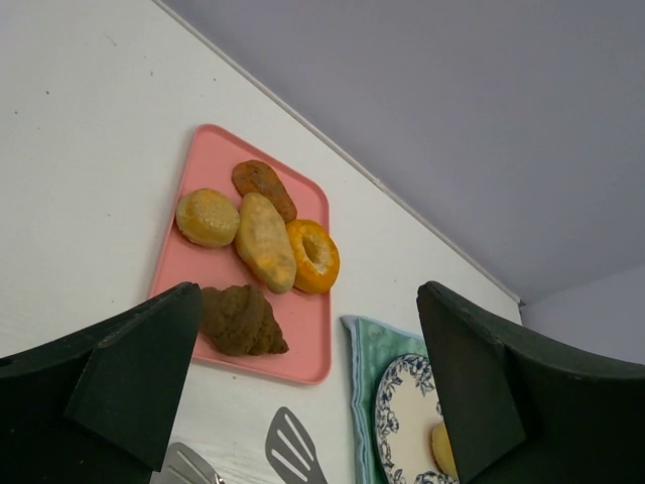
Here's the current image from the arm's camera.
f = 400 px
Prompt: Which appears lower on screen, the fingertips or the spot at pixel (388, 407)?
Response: In the 2D image, the spot at pixel (388, 407) appears lower than the fingertips.

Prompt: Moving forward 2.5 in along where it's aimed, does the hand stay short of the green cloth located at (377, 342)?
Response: Yes

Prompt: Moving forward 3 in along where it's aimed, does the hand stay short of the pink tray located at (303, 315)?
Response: Yes

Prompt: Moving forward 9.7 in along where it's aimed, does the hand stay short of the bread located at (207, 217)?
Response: No

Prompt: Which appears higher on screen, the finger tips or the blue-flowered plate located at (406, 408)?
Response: In the camera image, the finger tips appear higher than the blue-flowered plate located at (406, 408).

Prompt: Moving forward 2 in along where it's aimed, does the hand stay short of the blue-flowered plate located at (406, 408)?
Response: Yes

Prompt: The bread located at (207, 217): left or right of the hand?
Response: I'm going with left.

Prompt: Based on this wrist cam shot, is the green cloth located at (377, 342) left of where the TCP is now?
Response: No

